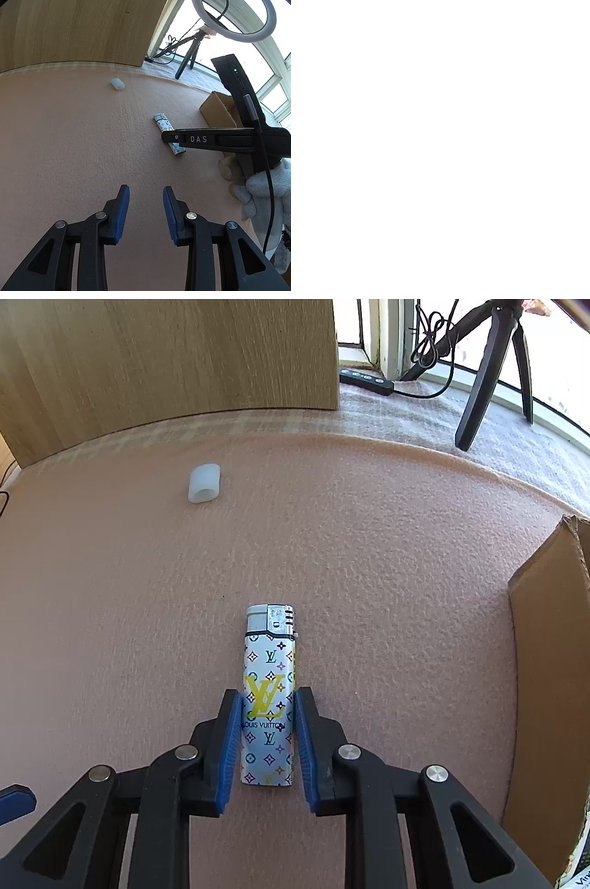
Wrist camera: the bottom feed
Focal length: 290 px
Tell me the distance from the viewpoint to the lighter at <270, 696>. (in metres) 0.119
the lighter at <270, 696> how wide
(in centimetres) 2.1
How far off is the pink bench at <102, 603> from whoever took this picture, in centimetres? 16.9
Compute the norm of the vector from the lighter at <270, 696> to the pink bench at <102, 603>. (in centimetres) 12.9
